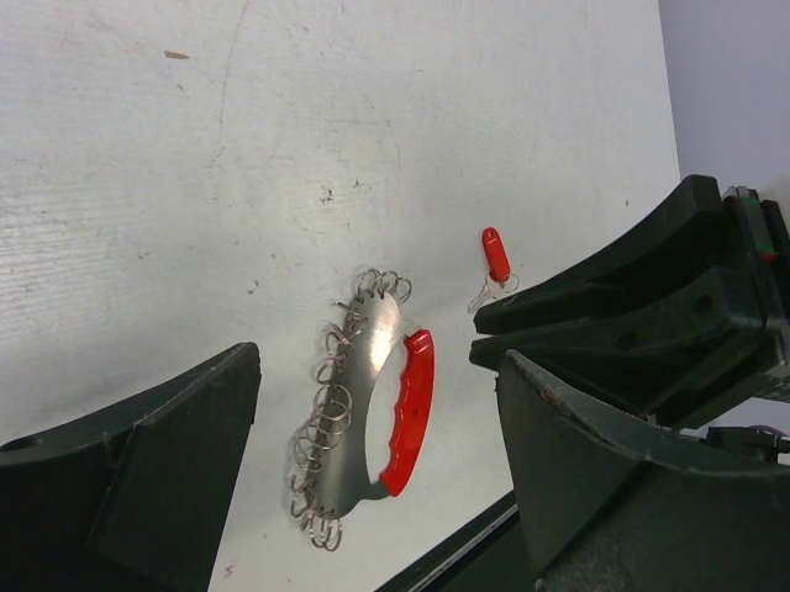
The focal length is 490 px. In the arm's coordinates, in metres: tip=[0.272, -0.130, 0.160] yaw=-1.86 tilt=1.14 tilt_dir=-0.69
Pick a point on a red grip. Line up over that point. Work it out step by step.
Red grip: pixel (412, 410)
Spot straight below the gripper: (209, 354)
Error right in the image ≈ 0.145 m
Error up in the image ≈ -0.038 m
Image right, in the arm's axes = (cos(yaw), sin(yaw)) = (cos(-1.86), sin(-1.86)) = (-0.285, -0.958)
Image up, in the arm's axes = (-sin(yaw), cos(yaw)) = (0.958, -0.285)
Move = error right * image right + error up * image up = 0.145 * (-0.285, -0.958) + (-0.038) * (0.958, -0.285) = (-0.078, -0.128) m
Target = tip + move = (0.272, -0.130) + (-0.078, -0.128) = (0.194, -0.258) m
Length of the move = sqrt((-0.078)^2 + (-0.128)^2) = 0.150 m
Already lined up (within 0.02 m)? 0.150 >= 0.02, so no
